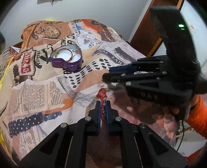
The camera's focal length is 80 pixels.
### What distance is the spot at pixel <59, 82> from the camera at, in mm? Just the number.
170

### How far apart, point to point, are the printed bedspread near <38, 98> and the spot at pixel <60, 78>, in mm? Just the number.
74

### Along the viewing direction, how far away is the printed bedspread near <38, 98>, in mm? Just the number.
125

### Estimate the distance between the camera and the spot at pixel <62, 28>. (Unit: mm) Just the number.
444

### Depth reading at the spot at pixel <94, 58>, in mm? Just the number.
220

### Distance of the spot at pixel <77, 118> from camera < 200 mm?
yes

